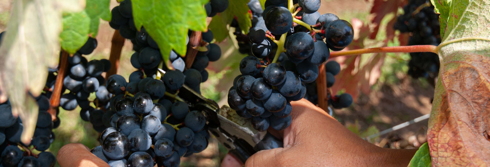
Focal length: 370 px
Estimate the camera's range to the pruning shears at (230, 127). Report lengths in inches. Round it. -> 10 in
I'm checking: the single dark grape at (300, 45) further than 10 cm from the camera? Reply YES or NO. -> YES
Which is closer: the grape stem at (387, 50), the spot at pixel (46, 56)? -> The spot at pixel (46, 56)
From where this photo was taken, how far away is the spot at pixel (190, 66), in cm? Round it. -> 27 cm
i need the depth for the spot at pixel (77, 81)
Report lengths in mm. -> 277 mm
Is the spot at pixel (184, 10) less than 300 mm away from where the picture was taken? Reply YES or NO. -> YES
